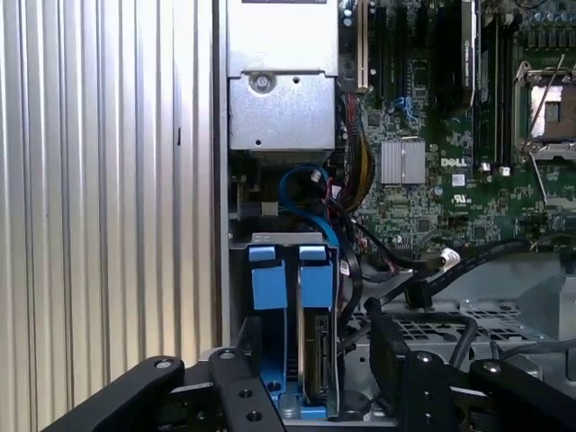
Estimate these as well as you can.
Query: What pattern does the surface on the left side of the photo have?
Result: It has straight parallel ridges and grooves running from top to bottom.
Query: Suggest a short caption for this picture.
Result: Robot gripper over an open Dell computer
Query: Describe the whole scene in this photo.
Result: An open computer sits beside a ridged, silvery surface, with its circuit board, cables and metal parts exposed. Two blue tabs stand out near the middle, and black gripper fingers reach in from the bottom edge.
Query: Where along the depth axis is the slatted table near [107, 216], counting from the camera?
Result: Around 37.4 cm
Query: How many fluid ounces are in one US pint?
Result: There are 16 US fluid ounces in one US pint.
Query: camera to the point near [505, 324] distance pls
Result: Around 32.5 cm
